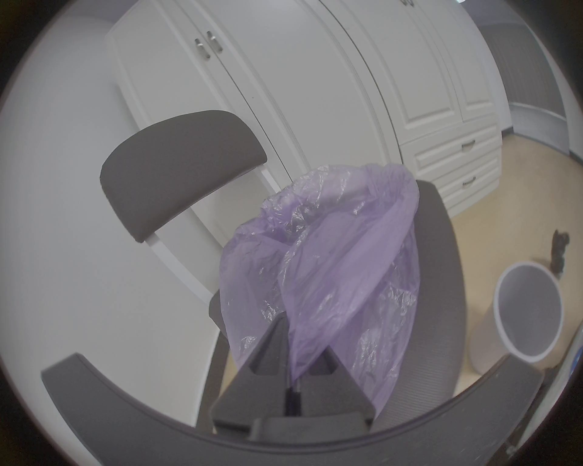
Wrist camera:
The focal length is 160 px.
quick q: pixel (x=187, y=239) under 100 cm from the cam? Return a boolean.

true

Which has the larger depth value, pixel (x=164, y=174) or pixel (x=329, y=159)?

pixel (x=329, y=159)

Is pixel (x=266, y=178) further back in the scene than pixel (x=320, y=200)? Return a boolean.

true

